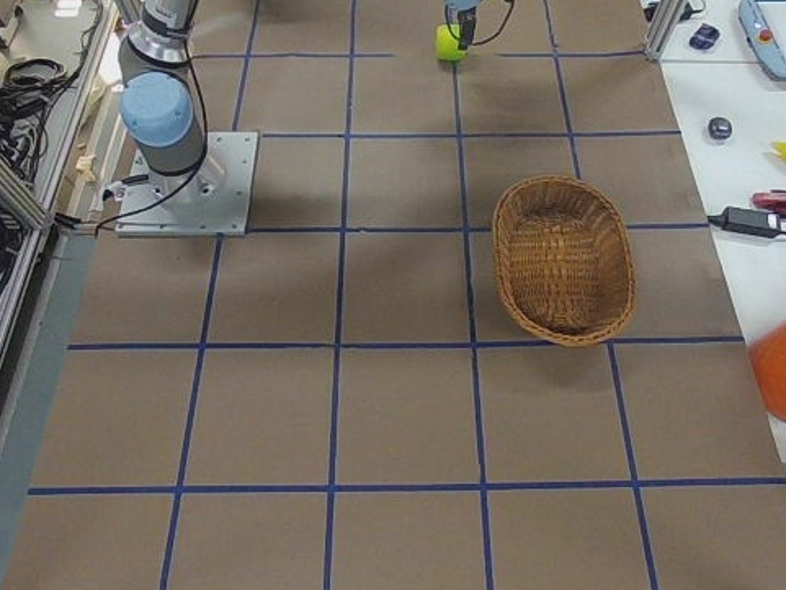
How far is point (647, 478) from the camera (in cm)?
94.7
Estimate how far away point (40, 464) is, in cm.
95.9
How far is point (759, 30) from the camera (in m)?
1.510
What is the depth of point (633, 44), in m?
1.427
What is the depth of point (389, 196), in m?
1.219
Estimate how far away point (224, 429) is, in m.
0.992
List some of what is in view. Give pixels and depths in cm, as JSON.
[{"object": "dark round puck", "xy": [718, 128], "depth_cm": 138.5}, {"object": "black power adapter", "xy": [744, 219], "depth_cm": 125.8}, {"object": "red small tool", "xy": [780, 201], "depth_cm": 127.1}, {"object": "wicker basket", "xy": [564, 250], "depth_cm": 113.3}, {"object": "blue checkered pouch", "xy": [705, 36], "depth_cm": 152.6}]
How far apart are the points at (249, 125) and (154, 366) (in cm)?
55.5
